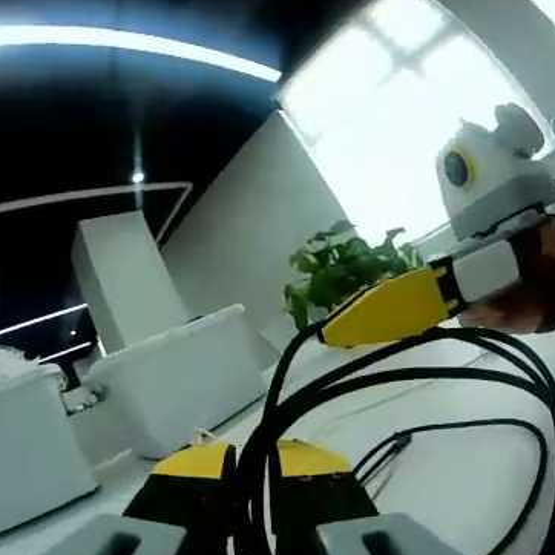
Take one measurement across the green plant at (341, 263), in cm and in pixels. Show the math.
Actual span: about 39.7 cm
Opposite edges: (284, 294), (402, 231)
Span in the image = sqrt((402 - 284)^2 + (294 - 231)^2) = 134 px
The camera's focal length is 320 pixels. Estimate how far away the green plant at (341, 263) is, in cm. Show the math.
Depth = focal length * actual span / span in the image = 320 * 39.7 / 134 = 94.8 cm
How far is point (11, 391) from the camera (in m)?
0.46
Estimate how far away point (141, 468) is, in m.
0.58
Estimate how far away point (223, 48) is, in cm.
206.3
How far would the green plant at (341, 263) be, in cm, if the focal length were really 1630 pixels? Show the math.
Depth = focal length * actual span / span in the image = 1630 * 39.7 / 134 = 482.9 cm
